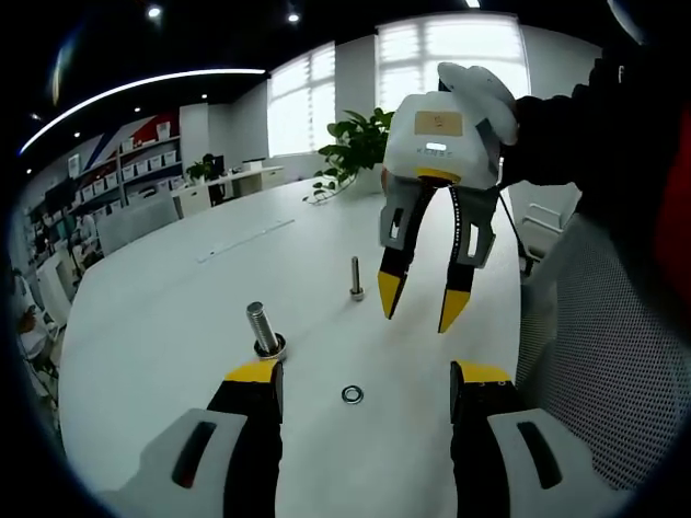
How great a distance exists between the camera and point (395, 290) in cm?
19.6

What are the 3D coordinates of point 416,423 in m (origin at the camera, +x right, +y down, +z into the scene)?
(0.056, 0.136, 0.149)

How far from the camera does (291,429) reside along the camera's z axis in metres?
0.151

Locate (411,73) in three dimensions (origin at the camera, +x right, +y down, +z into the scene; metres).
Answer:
(0.728, -2.195, 2.008)

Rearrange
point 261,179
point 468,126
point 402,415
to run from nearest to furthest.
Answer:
point 468,126, point 402,415, point 261,179

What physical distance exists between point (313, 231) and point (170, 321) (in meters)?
0.381

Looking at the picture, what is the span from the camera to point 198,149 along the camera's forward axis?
4043 millimetres

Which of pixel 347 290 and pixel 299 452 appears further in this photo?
pixel 347 290

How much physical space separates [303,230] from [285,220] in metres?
0.117

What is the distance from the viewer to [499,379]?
0.234 ft

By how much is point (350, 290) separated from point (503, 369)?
0.705 ft

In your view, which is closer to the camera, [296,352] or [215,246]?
[296,352]

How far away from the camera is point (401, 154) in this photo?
109 millimetres

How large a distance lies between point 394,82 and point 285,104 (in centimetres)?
218.9

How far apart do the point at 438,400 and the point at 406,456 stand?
61 mm

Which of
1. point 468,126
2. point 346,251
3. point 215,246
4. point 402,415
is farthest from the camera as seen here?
point 215,246

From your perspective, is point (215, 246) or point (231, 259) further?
point (215, 246)

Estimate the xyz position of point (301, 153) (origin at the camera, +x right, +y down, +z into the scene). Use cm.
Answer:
(-75.1, -175.6, 355.9)

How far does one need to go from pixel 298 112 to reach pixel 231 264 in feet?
12.708

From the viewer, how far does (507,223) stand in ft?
1.900

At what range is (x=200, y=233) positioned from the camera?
2.051 feet

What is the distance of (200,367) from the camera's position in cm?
20.4

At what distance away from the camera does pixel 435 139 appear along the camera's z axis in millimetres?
98
